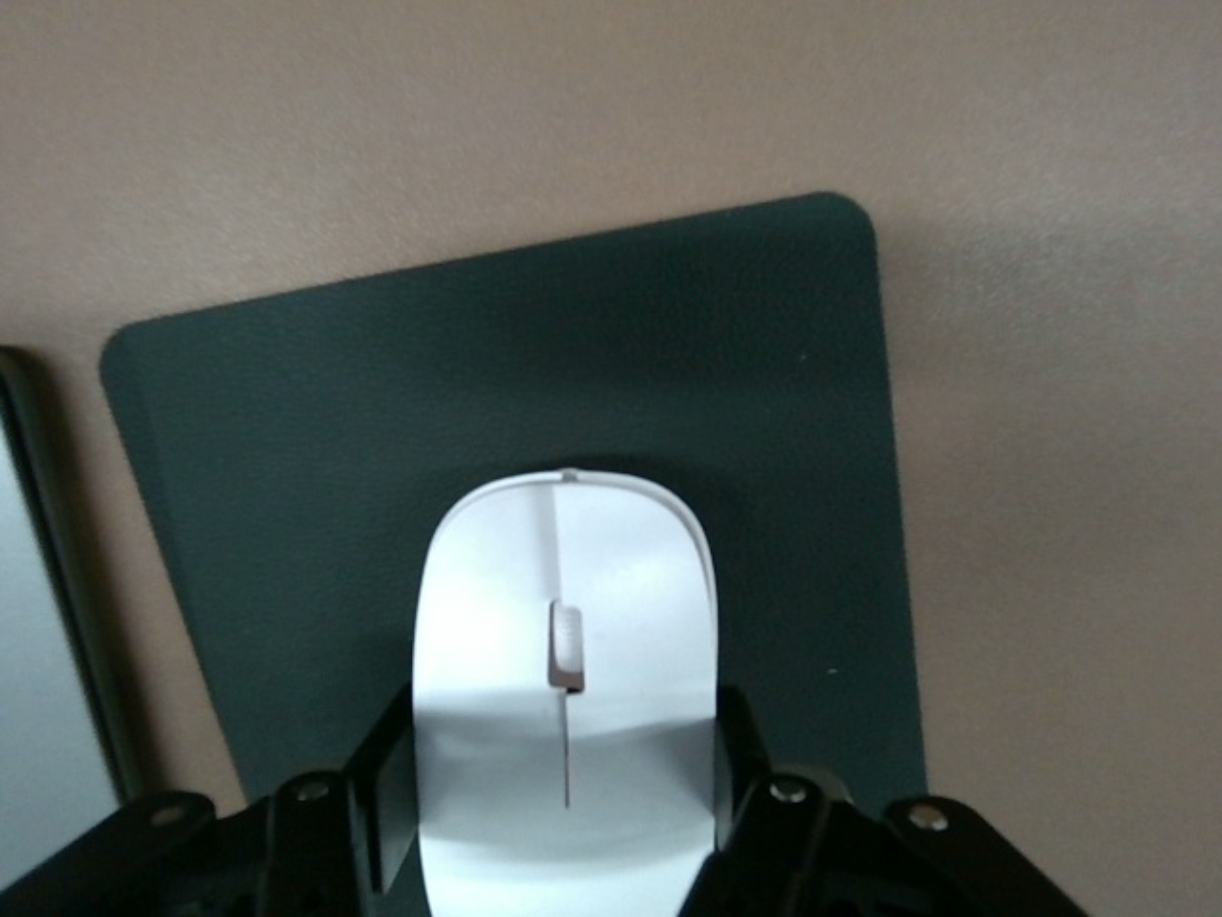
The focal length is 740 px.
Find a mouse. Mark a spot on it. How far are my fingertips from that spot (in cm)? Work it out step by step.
Where the fingertips would meet: pixel (570, 746), depth ≈ 16.4 cm
Mouse: pixel (566, 648), depth ≈ 13.3 cm
Forward = object depth − fingertip depth = 13.3 − 16.4 = -3.1 cm
Right of the fingertips ≈ 0.1 cm
Down from the fingertips ≈ -3.0 cm
Total distance = √(forward² + right² + down²) = √((-3.1)² + 0.1² + (-3.0)²) = 4.3 cm
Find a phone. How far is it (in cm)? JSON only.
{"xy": [65, 753], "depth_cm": 15.9}
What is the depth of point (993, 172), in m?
0.154
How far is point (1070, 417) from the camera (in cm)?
16.6
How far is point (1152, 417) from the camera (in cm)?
16.7
